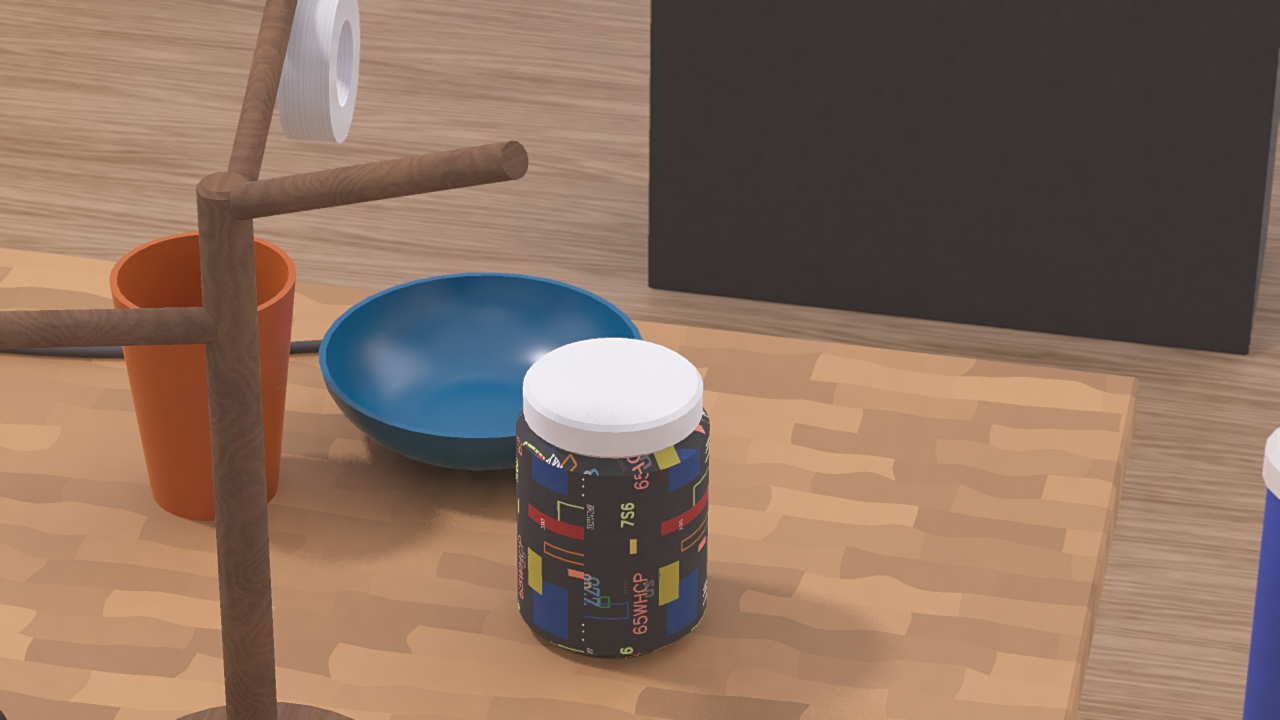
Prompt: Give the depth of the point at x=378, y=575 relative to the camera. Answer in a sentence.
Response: By my estimate, the point at x=378, y=575 is 1.59 m from the camera.

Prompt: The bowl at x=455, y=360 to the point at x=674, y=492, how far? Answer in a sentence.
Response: The bowl at x=455, y=360 and the point at x=674, y=492 are 0.25 m apart.

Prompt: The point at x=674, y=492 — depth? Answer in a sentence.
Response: The distance between the lens and the point at x=674, y=492 is 1.51 m.

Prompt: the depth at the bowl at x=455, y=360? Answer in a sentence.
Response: In this image, the depth of the bowl at x=455, y=360 is roughly 1.73 m.

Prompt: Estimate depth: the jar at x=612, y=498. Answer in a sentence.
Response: By my estimate, the jar at x=612, y=498 is 1.50 m from the camera.

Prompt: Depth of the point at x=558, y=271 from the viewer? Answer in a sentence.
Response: The camera is separated from the point at x=558, y=271 by 3.45 m.

